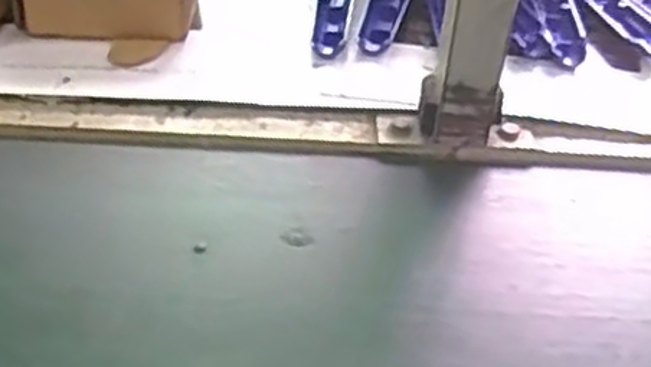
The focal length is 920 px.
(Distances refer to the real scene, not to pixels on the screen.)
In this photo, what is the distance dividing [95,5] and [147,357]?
0.35 m

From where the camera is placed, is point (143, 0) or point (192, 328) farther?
point (143, 0)

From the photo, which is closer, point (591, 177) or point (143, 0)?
point (591, 177)

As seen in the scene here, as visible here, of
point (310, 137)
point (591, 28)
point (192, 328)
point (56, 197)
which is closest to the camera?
point (192, 328)

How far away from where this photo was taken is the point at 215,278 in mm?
587

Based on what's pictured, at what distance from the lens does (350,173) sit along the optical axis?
26.95 inches

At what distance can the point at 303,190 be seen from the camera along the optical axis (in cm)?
66.0

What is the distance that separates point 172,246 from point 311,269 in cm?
9.3

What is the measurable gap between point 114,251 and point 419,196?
226 millimetres

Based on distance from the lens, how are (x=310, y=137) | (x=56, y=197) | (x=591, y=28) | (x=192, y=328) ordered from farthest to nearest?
(x=591, y=28)
(x=310, y=137)
(x=56, y=197)
(x=192, y=328)

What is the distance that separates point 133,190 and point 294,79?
0.19m

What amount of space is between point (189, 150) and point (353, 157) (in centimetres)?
12.4

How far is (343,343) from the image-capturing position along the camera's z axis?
0.56 m

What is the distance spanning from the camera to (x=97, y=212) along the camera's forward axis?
0.62m

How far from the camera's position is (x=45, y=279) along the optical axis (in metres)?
0.58

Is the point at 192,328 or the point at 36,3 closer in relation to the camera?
the point at 192,328

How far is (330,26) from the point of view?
0.80 meters

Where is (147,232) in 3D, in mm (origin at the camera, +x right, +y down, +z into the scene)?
(-119, 33, 607)

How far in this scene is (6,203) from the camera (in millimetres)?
630

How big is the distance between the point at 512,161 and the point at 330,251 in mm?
178

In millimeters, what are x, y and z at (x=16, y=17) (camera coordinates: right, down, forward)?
(-262, -141, 768)

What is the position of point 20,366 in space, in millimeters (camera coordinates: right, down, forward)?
(-175, 105, 521)

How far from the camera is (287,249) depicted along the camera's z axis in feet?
2.02
